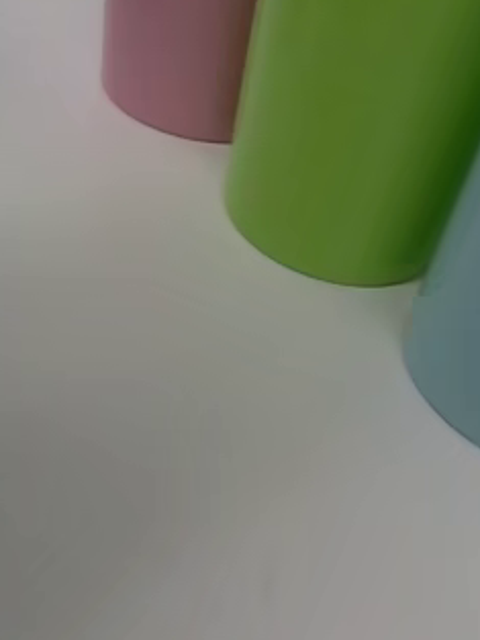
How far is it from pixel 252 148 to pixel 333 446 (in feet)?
0.616

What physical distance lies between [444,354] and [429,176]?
0.102 metres

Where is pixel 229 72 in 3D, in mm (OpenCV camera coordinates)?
(-7, -162, 547)

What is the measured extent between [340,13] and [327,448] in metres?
0.209

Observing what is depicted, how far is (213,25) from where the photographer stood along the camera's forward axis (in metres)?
0.523

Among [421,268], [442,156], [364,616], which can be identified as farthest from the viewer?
[421,268]

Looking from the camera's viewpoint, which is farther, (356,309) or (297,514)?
(356,309)

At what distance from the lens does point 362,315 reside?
1.544 feet

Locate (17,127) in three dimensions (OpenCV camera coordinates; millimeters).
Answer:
(-146, -125, 541)

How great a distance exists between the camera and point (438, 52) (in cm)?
39.3

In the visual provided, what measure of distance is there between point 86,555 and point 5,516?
0.038 m

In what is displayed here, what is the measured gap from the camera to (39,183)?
1.650 feet

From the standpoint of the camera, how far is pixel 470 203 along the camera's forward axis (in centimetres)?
38.1

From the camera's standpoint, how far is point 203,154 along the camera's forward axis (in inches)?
22.37

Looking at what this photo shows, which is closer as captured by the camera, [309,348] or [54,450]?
[54,450]

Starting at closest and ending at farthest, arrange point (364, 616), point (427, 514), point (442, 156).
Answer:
point (364, 616), point (427, 514), point (442, 156)

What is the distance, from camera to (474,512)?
37.9cm

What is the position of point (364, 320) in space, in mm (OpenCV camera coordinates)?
(72, 1, 468)

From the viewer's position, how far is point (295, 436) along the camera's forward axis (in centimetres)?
38.9

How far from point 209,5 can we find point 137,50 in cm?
6.4

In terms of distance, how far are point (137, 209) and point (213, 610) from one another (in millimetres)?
269

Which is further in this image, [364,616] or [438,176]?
[438,176]

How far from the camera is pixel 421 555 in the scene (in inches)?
13.86
